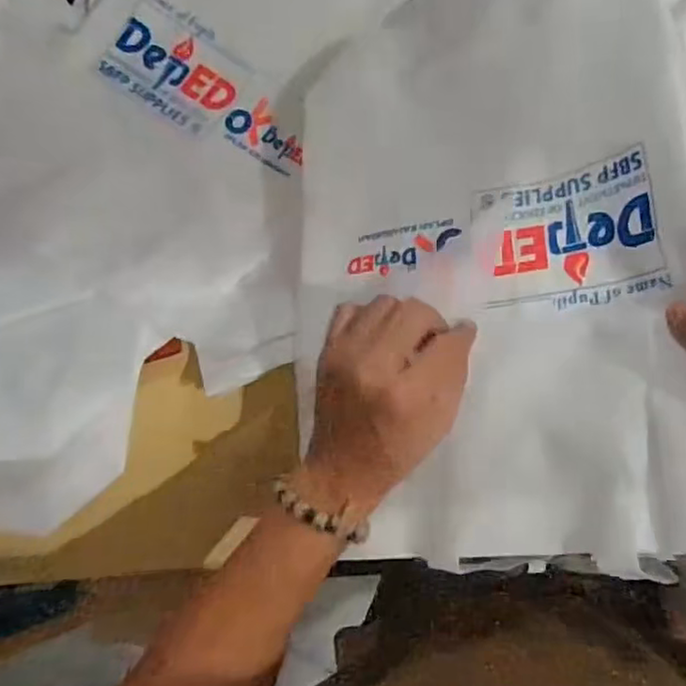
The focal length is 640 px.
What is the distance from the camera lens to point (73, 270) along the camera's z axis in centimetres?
54.4

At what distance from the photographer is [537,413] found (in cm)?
40.9

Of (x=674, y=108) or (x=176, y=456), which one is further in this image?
(x=176, y=456)

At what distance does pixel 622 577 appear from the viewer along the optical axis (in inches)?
13.77

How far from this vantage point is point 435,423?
38.4 cm

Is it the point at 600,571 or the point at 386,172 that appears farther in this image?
the point at 386,172

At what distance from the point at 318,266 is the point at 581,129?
0.699 ft

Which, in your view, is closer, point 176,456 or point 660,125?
point 660,125

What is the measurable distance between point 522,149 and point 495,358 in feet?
0.513

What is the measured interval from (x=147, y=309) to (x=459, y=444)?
0.258m

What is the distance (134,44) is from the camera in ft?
2.047

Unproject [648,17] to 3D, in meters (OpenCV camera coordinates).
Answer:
(0.199, -0.212, 0.394)

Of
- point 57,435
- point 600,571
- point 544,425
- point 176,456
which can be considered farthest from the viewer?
point 176,456

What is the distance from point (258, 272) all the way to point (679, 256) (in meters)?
0.316

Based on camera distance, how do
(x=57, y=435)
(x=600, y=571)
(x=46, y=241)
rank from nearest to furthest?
(x=600, y=571) < (x=57, y=435) < (x=46, y=241)

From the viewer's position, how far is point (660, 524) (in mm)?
346

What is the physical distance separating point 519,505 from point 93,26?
58.1cm

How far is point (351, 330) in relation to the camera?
38.2 centimetres

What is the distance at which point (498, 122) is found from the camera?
472mm

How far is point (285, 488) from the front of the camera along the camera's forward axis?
0.398 metres

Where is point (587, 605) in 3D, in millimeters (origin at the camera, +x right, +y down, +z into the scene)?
(140, 149, 352)

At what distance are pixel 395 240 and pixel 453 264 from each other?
0.049m

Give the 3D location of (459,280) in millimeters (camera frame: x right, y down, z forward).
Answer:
(84, -44, 448)
